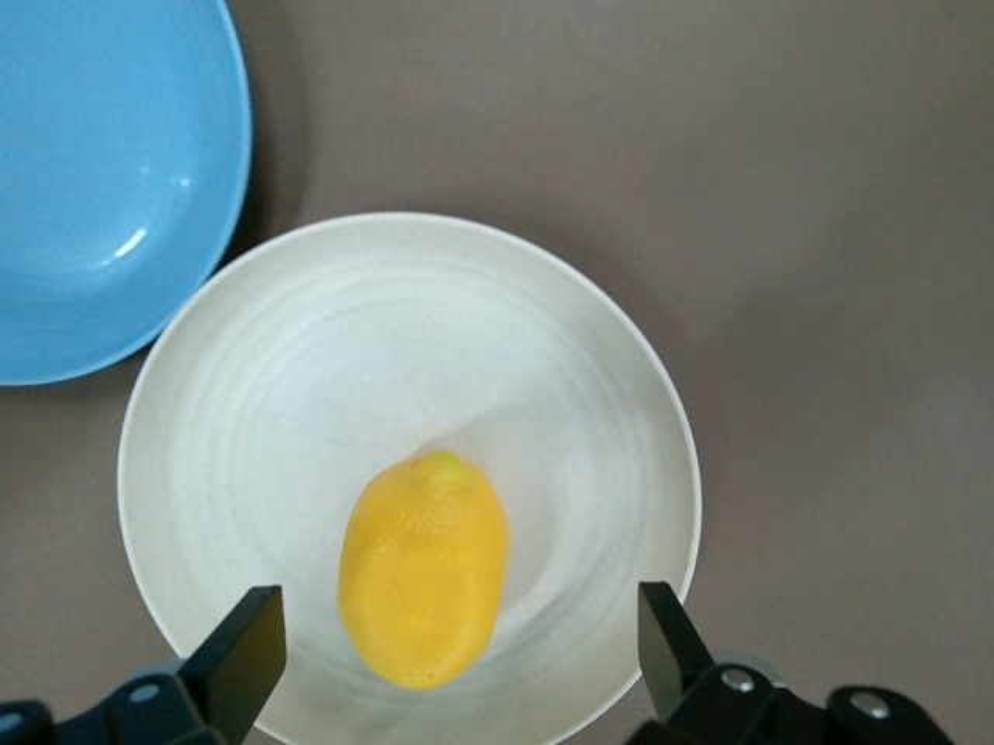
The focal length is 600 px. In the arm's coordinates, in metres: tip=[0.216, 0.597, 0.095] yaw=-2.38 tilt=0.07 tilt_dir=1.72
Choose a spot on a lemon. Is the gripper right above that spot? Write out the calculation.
Lemon: at (423, 565)
Going straight down, the gripper lands at: (470, 540)
Error right in the picture ≈ -0.015 m
Error up in the picture ≈ -0.005 m
Picture right, in the arm's axes = (cos(yaw), sin(yaw)) = (cos(-2.38), sin(-2.38)) = (-0.724, -0.690)
Picture up, in the arm's axes = (-sin(yaw), cos(yaw)) = (0.690, -0.724)
Move = error right · picture right + error up · picture up = -0.015 · (-0.724, -0.690) + (-0.005) · (0.690, -0.724) = (0.007, 0.014) m
Goal = tip + move = (0.216, 0.597) + (0.007, 0.014) = (0.223, 0.611) m
Distance to move = √(0.007² + 0.014²) = 0.016 m
Lined up (within 0.02 m)? 0.016 < 0.02, so yes
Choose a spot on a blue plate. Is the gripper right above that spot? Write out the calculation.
Blue plate: at (126, 115)
Going straight down, the gripper lands at: (470, 540)
Error right in the picture ≈ -0.133 m
Error up in the picture ≈ 0.146 m
Picture right, in the arm's axes = (cos(yaw), sin(yaw)) = (cos(-2.38), sin(-2.38)) = (-0.724, -0.690)
Picture up, in the arm's axes = (-sin(yaw), cos(yaw)) = (0.690, -0.724)
Move = error right · picture right + error up · picture up = -0.133 · (-0.724, -0.690) + 0.146 · (0.690, -0.724) = (0.197, -0.014) m
Goal = tip + move = (0.216, 0.597) + (0.197, -0.014) = (0.413, 0.583) m
Distance to move = √(0.197² + (-0.014)²) = 0.197 m
Lined up (within 0.02 m)? 0.197 ≥ 0.02, so no
